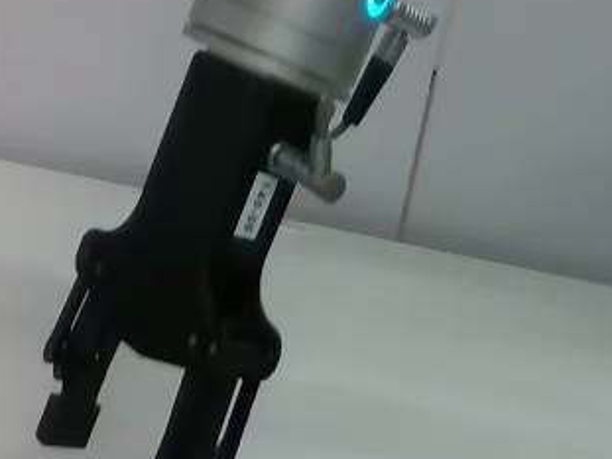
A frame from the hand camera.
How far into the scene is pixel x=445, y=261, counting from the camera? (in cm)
Around 79.5 centimetres
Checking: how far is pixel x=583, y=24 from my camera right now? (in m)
Around 0.791 metres
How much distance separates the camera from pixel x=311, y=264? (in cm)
Around 74.1 centimetres
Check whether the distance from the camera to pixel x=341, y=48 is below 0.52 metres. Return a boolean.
True
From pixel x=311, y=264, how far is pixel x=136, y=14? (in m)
Around 0.215 metres
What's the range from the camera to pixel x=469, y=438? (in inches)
Around 22.0 inches
